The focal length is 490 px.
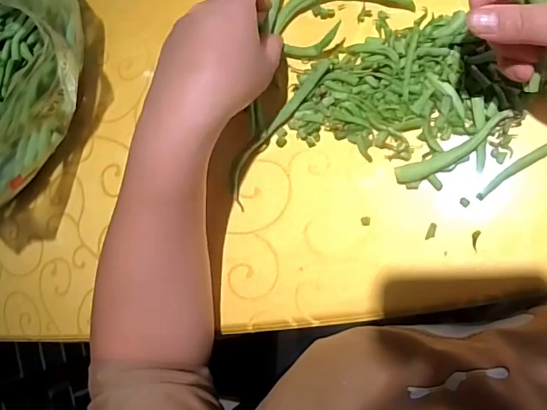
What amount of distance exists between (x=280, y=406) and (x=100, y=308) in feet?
0.458

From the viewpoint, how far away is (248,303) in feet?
1.243

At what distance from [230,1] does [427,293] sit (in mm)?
241

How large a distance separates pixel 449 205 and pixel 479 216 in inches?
0.89

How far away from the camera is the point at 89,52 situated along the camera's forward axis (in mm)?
446

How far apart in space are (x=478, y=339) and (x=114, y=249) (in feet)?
0.782

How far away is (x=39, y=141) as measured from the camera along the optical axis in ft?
1.318

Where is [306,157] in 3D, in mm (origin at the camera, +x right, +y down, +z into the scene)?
(25, -36, 369)

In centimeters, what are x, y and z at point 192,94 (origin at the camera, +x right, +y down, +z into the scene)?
(-5.1, -6.7, 29.5)

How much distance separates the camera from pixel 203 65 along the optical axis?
296 millimetres

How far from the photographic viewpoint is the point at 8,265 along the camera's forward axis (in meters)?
0.470

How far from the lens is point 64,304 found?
1.448 feet

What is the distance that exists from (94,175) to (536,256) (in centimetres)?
38.0

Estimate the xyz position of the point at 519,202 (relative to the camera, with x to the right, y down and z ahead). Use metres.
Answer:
(0.169, -0.002, 0.309)

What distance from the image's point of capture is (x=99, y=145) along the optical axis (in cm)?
43.7

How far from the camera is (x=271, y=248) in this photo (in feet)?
1.229

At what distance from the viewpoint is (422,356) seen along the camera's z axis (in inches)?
10.77

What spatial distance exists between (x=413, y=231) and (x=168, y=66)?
0.664 feet
